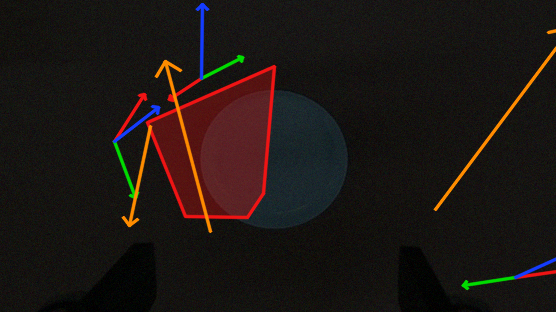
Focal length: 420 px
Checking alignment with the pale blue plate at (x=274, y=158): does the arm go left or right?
Left, as far as I can tell.
